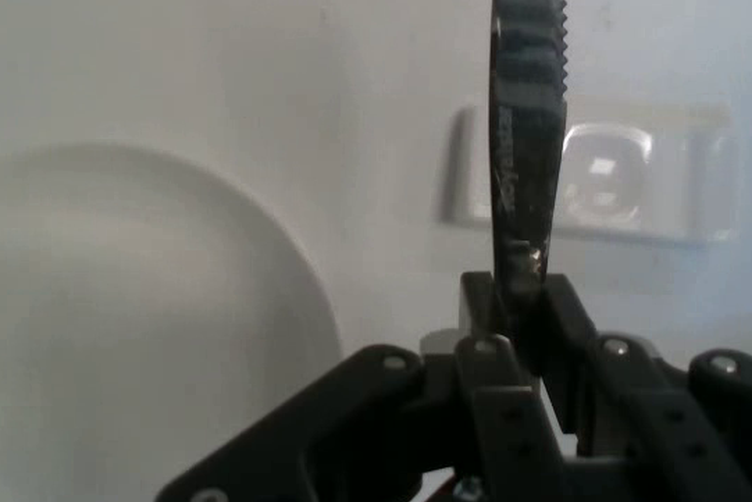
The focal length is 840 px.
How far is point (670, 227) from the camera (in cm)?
30.6
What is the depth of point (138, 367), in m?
0.31
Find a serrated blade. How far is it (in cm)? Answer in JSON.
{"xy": [527, 107], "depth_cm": 16.5}
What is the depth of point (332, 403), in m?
0.12
